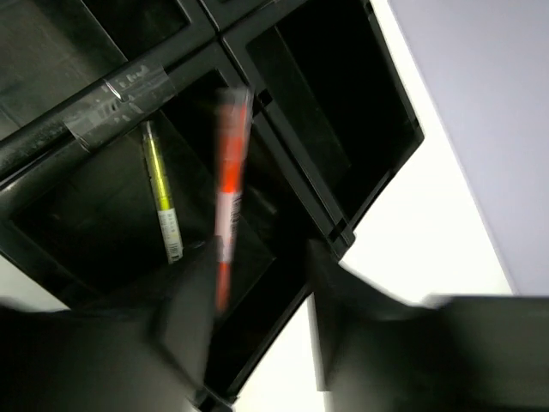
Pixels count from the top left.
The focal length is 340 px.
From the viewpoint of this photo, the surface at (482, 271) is 20.9 in away.
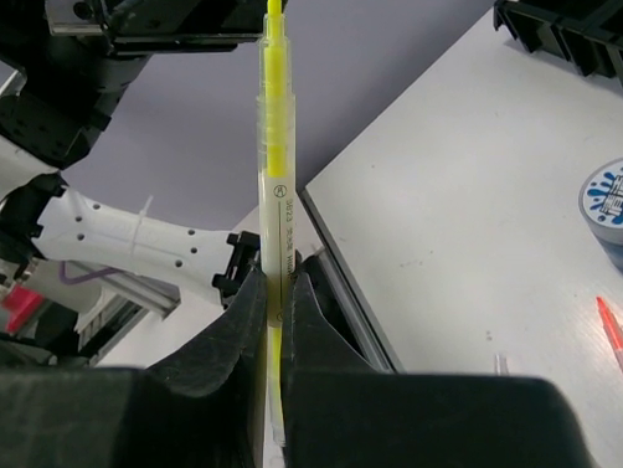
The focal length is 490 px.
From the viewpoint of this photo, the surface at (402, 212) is 22.9 in away.
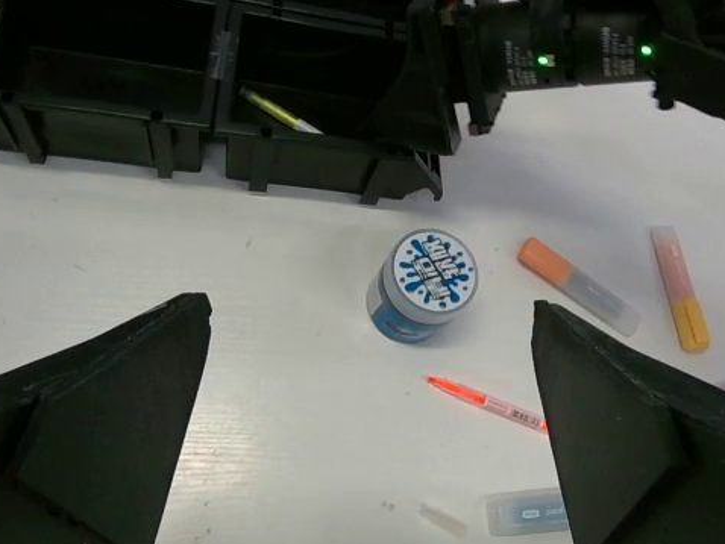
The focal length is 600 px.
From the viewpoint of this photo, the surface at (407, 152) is 16.9 in away.
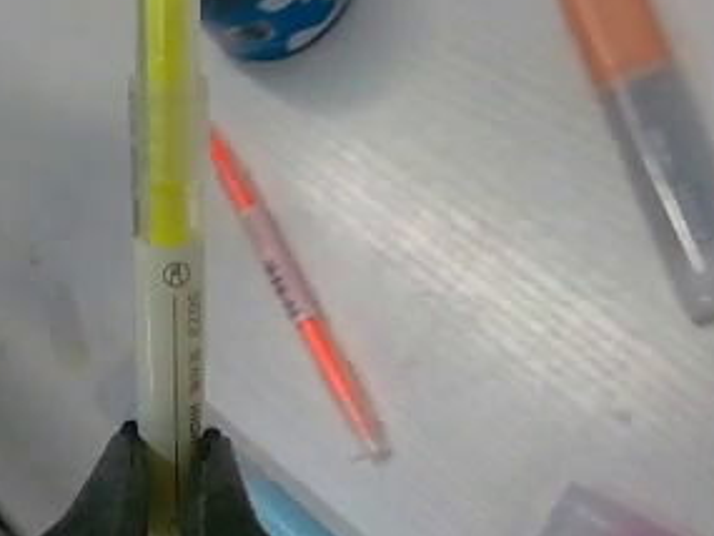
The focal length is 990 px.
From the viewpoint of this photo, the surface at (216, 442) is 5.4 in away.
